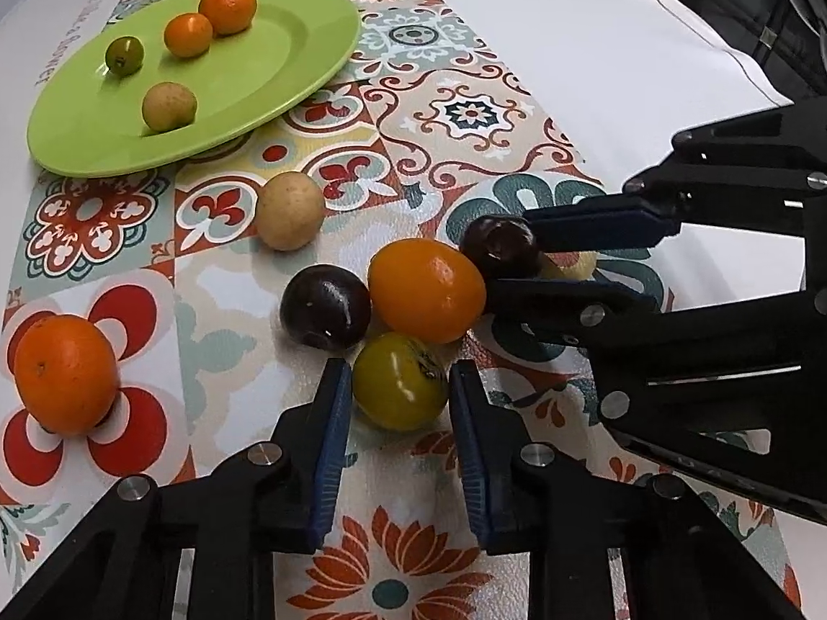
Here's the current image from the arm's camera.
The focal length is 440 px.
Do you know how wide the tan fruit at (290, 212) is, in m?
The tan fruit at (290, 212) has a width of 0.025 meters.

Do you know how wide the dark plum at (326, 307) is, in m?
The dark plum at (326, 307) has a width of 0.029 meters.

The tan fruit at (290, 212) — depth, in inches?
The tan fruit at (290, 212) is at a depth of 5.9 inches.

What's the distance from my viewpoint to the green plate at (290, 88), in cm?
The range from the camera to the green plate at (290, 88) is 20.0 centimeters.

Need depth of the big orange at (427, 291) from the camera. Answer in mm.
From the lens, the big orange at (427, 291) is about 130 millimeters away.

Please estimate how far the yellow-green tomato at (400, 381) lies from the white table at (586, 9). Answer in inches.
The 3D distance between the yellow-green tomato at (400, 381) and the white table at (586, 9) comes to 14.2 inches.

